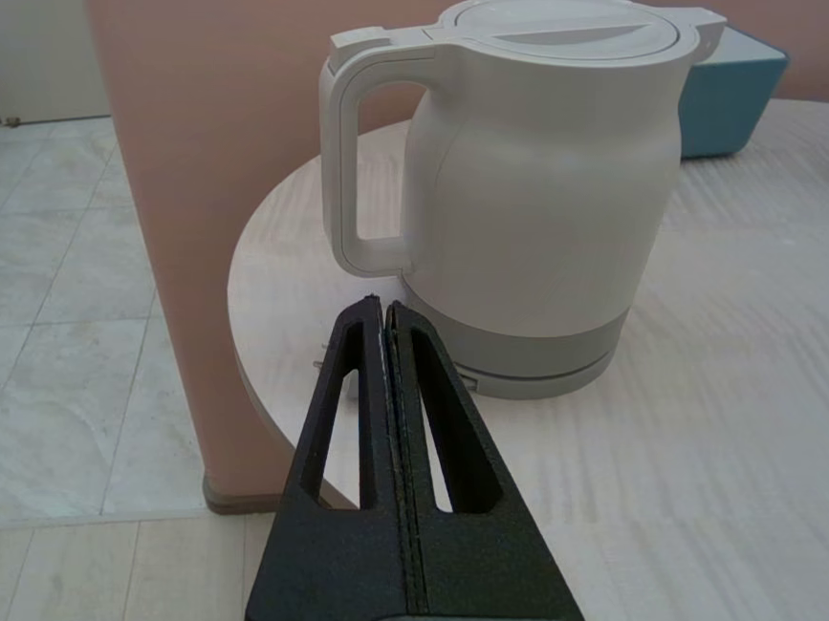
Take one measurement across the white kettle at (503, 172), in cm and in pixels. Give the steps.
Physical span ≈ 17.5 cm
Endpoints: (320, 114), (661, 223)
Span in pixels = √((661 - 320)² + (223 - 114)²) = 358 px
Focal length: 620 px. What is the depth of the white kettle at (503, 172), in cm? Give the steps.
Distance from the camera = focal length · physical span / span in pixels = 620 · 17.5 / 358 = 30.3 cm
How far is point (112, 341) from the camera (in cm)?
162.6
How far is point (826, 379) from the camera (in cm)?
37.6
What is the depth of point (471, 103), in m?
0.279
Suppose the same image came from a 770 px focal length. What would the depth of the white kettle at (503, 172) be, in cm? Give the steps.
Distance from the camera = focal length · physical span / span in pixels = 770 · 17.5 / 358 = 37.6 cm
